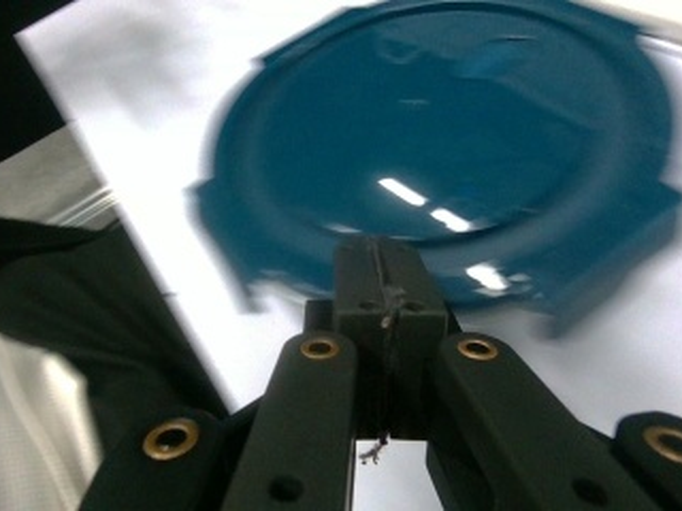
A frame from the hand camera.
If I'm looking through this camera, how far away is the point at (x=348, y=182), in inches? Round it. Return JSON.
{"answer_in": 5}

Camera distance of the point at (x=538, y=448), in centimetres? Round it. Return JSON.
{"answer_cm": 5}

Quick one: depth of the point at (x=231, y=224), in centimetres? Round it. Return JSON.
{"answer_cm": 14}

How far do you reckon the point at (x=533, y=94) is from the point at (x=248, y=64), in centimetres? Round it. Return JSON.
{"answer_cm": 23}

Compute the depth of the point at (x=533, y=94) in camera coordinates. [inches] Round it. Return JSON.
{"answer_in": 5}

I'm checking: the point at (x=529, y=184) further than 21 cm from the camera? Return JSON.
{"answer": false}

